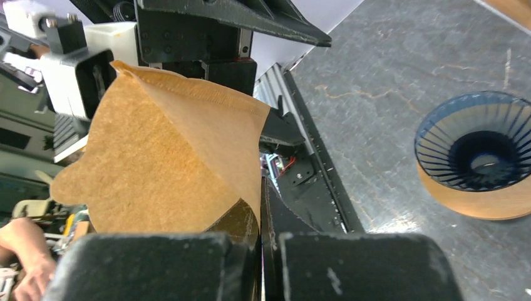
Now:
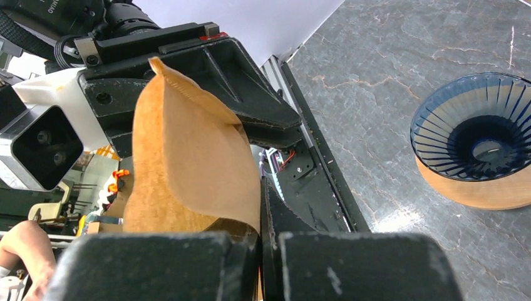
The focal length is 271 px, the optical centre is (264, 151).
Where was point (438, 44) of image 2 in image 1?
[438, 61]
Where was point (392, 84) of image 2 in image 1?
[393, 97]
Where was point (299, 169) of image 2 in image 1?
[298, 175]
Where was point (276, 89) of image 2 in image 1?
[277, 95]
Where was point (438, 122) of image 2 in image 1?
[440, 135]
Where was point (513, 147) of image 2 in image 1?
[510, 161]
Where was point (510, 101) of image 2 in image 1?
[508, 118]
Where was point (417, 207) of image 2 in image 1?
[415, 217]
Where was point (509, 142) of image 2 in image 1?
[505, 157]
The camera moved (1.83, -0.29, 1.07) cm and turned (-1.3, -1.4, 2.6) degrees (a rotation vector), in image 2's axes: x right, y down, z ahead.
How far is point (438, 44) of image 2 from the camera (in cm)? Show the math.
Same point in image 1: (438, 61)
Lens distortion: small
Without the rotation = (438, 61) rotated by (1.3, 1.4, -2.6) degrees = (444, 44)
Disparity in x = 444 − 438 = 6 px, too small to triangulate
Depth ≈ 45.8 cm
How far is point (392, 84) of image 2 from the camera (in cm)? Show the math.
Same point in image 1: (393, 97)
Lens distortion: small
Without the rotation = (393, 97) rotated by (1.3, 1.4, -2.6) degrees = (399, 84)
Disparity in x = 399 − 392 = 7 px, too small to triangulate
Depth ≈ 49.8 cm
